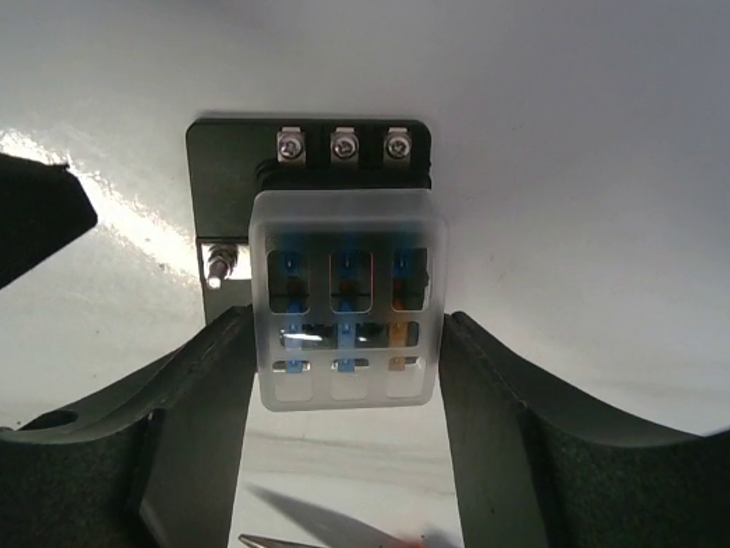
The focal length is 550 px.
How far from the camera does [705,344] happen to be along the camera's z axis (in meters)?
0.197

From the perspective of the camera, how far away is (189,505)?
0.090 metres

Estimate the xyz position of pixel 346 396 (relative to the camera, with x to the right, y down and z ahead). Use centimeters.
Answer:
(-0.5, 3.3, 15.1)

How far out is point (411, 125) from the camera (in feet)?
0.509

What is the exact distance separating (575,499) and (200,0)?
0.140 meters

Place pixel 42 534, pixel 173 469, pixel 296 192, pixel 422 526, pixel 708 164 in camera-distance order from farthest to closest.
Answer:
1. pixel 422 526
2. pixel 708 164
3. pixel 296 192
4. pixel 173 469
5. pixel 42 534

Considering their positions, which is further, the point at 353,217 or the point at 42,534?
the point at 353,217

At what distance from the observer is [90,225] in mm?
101

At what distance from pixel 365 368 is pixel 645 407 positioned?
0.413ft

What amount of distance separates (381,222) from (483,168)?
0.047 m

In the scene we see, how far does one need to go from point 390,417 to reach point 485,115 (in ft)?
0.376

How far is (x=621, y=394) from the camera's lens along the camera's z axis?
0.677 feet

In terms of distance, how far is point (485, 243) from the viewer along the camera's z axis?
0.175 m

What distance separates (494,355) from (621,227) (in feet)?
0.303

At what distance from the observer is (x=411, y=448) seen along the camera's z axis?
0.706 ft

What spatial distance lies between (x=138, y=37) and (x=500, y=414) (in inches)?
5.10

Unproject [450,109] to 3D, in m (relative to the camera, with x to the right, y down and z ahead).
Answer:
(0.024, -0.047, 0.155)

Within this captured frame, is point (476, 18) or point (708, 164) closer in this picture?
point (476, 18)

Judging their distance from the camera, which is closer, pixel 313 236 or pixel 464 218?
pixel 313 236

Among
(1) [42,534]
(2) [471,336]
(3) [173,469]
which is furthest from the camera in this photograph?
(2) [471,336]

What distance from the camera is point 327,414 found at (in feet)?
0.678

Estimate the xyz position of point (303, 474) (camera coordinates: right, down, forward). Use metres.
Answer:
(-0.024, 0.080, 0.220)

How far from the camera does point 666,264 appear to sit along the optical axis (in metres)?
0.181
